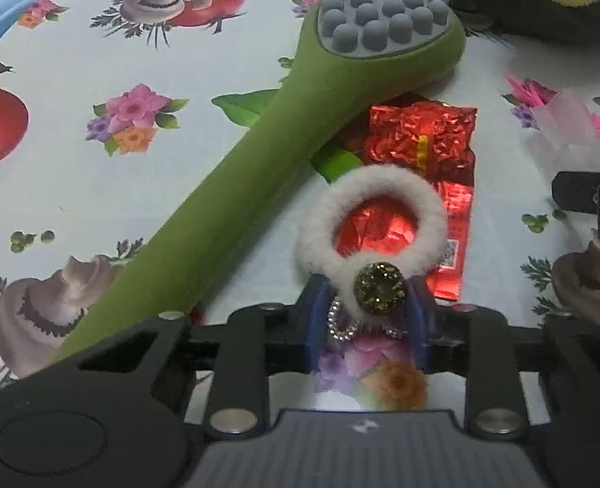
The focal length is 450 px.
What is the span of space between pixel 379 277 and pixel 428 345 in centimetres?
5.5

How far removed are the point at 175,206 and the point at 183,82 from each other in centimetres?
9.7

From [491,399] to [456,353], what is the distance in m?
0.03

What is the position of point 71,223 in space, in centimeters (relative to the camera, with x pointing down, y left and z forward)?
(-0.7, 11.5, 20.5)

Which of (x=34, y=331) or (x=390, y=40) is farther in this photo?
(x=390, y=40)

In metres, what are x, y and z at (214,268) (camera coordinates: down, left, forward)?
(0.010, 0.034, 0.178)

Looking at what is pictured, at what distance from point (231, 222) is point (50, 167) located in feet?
0.41

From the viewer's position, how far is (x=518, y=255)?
19.0 centimetres

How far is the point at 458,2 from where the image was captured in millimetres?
309

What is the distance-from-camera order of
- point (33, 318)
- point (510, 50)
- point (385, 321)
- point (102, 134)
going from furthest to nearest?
point (510, 50) > point (102, 134) > point (33, 318) > point (385, 321)

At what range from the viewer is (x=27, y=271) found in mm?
189

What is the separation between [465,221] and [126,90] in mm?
215

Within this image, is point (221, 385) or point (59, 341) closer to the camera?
point (221, 385)

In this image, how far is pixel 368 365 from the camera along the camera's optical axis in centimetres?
16.6

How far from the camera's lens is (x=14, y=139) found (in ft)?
0.75

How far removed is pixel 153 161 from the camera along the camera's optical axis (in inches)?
8.99

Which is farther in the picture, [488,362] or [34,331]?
[34,331]

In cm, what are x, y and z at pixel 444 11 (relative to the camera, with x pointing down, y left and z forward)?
(-13.6, -8.3, 23.0)

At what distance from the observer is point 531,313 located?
17.4 centimetres

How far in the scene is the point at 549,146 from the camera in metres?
0.23

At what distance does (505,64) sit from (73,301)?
0.992 ft

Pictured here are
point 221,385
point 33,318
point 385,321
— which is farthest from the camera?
point 33,318

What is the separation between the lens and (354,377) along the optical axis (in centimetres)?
16.3
